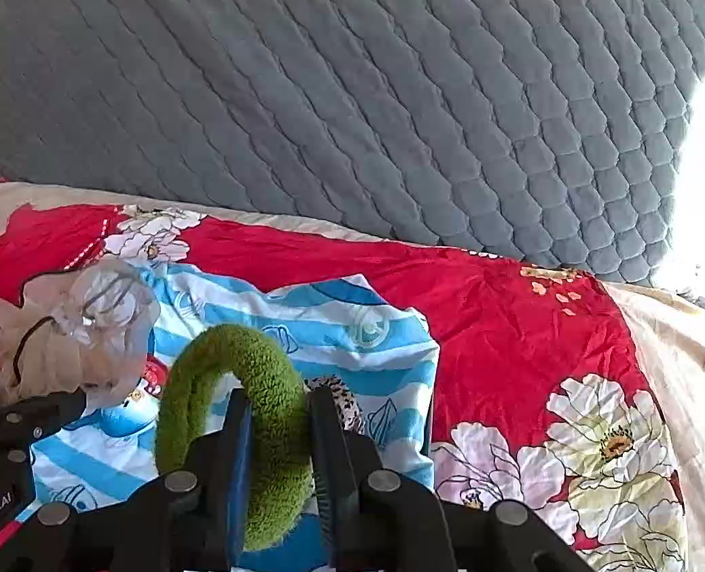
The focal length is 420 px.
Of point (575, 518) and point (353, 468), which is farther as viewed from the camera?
point (575, 518)

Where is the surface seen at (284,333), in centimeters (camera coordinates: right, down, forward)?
(-5.4, 3.8, 32.6)

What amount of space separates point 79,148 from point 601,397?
2.368 feet

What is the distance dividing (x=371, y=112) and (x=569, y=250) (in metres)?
0.335

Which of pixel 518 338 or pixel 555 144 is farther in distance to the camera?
pixel 555 144

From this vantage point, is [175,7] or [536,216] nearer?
[175,7]

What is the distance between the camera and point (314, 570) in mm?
218

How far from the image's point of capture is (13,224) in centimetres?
41.4

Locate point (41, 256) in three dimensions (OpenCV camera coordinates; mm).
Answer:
(-345, -35, 373)

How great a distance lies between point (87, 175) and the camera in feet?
1.710

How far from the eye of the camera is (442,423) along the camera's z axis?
1.030 ft

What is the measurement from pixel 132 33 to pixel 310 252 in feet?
1.216

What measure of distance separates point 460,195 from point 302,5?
30.3 centimetres

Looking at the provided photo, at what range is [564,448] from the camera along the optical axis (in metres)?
0.294

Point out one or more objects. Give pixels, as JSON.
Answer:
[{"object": "fuzzy green ring scrunchie", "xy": [234, 389]}, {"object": "beige scrunchie", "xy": [71, 335]}]

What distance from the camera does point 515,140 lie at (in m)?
0.476

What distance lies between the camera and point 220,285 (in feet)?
1.144

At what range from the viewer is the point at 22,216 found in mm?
427
